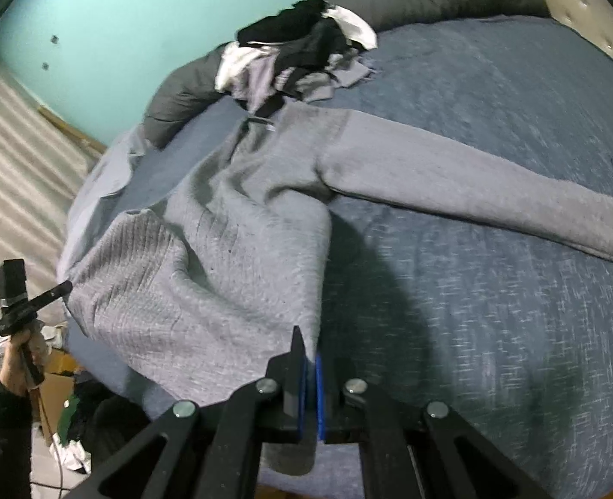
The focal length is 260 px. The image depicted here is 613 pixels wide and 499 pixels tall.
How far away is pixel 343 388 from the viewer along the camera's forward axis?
80 mm

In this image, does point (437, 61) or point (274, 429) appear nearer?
point (274, 429)

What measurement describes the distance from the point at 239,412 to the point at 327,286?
236 millimetres

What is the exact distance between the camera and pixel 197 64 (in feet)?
2.79

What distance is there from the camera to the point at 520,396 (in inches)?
5.47

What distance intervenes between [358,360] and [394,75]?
21.49 inches

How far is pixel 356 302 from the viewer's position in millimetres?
269

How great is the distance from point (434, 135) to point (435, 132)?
20mm

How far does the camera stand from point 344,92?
0.51 metres

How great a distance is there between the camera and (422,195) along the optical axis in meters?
0.27

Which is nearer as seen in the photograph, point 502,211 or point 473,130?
point 502,211

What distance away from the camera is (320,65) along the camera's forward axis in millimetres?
521

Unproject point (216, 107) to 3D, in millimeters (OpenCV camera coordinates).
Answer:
(-355, -565, 895)

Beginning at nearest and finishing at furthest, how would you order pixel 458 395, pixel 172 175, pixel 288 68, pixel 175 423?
pixel 175 423 < pixel 458 395 < pixel 288 68 < pixel 172 175

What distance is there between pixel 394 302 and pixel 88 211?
1351 millimetres

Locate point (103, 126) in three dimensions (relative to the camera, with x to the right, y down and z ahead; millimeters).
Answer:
(-1448, -914, 1317)

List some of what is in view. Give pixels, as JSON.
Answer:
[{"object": "grey knit sweater", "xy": [232, 247]}]

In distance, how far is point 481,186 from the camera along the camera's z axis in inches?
9.38
